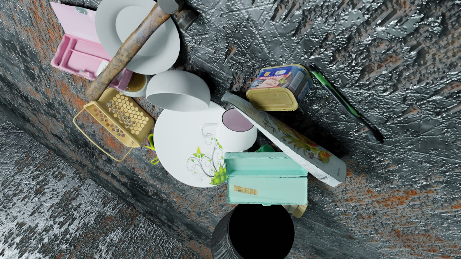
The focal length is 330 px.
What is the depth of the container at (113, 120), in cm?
98.4
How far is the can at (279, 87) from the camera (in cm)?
56.0
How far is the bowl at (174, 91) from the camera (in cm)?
70.5
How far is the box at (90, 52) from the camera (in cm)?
76.8
